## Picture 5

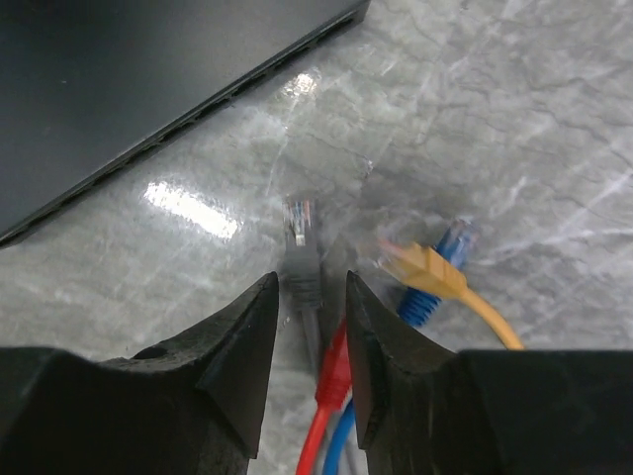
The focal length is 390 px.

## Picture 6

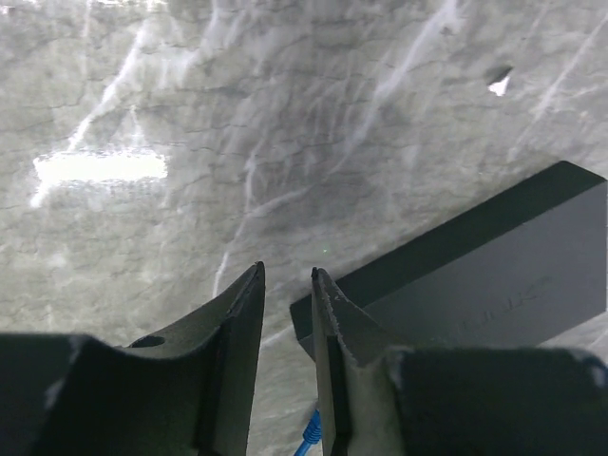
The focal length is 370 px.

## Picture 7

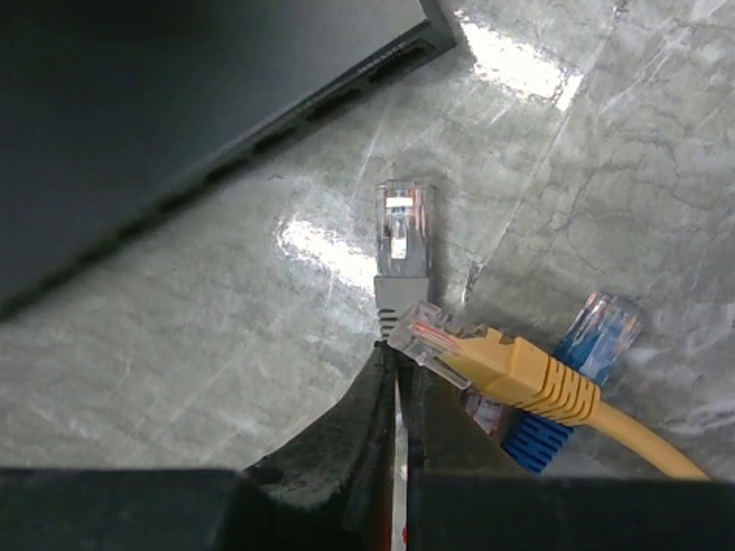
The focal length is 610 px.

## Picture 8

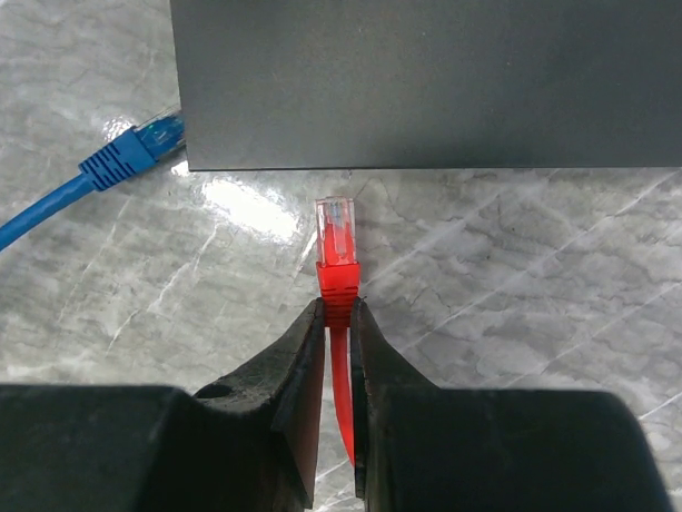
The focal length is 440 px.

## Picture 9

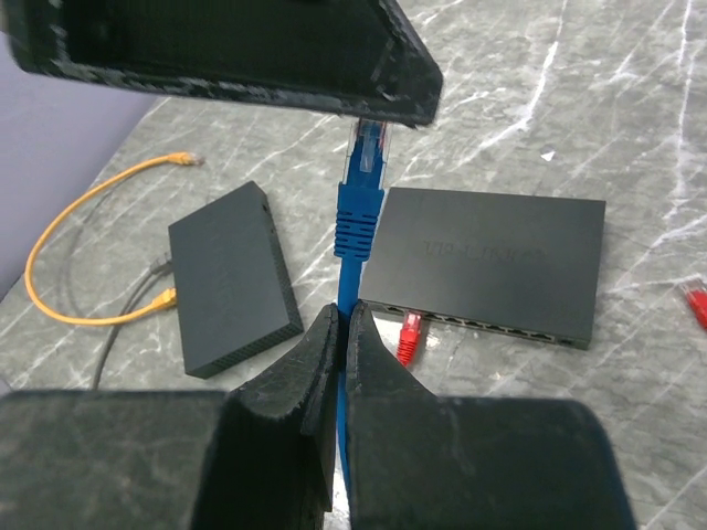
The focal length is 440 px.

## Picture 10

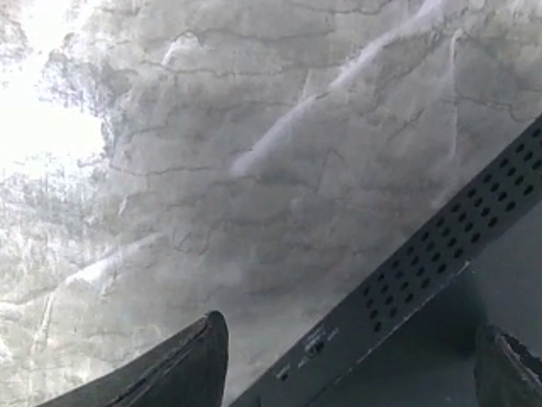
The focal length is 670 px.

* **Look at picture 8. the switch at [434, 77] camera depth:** 11.7 cm
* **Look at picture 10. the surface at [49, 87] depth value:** 14.2 cm
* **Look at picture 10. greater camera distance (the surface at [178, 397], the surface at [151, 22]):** the surface at [151, 22]
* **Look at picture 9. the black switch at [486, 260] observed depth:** 30.6 cm
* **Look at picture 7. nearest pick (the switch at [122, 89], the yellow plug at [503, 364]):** the yellow plug
